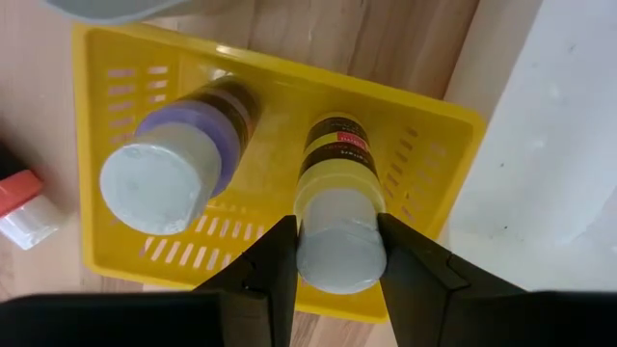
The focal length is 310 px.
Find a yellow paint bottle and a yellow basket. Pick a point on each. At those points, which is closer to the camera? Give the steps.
Yellow paint bottle: at (339, 203), depth ≈ 9.6 cm
Yellow basket: at (142, 64), depth ≈ 13.7 cm
Comparison: 9.6 < 13.7
Answer: yellow paint bottle
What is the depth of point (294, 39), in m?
0.159
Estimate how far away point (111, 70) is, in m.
0.121
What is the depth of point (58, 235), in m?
0.206
